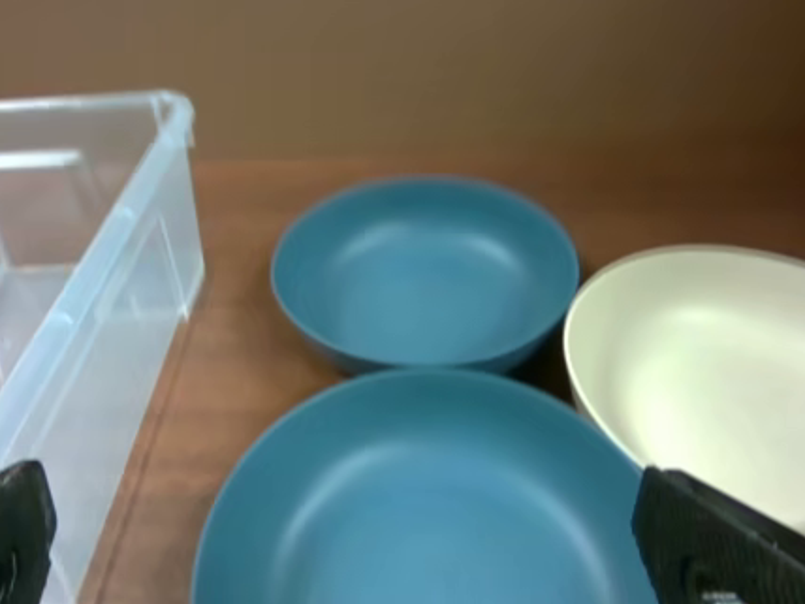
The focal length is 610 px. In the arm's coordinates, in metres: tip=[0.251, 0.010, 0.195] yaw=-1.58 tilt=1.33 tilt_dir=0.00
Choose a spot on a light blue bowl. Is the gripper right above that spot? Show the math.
Light blue bowl: pixel (426, 264)
Where the gripper would land: below the image
Gap right in the image ≈ 0.037 m
Gap up in the image ≈ 0.316 m
Image right, in the arm's axes = (cos(yaw), sin(yaw)) = (cos(-1.58), sin(-1.58)) = (-0.009, -1.000)
Image up, in the arm's axes = (-sin(yaw), cos(yaw)) = (1.000, -0.009)
Move = gap right × image right + gap up × image up = 0.037 × (-0.009, -1.000) + 0.316 × (1.000, -0.009) = (0.316, -0.040) m
Target = tip + move = (0.251, 0.010) + (0.316, -0.040) = (0.567, -0.030) m
Length of the move = √(0.316² + (-0.040)²) = 0.319 m
Lined up (within 0.02 m)? 0.319 ≥ 0.02, so no
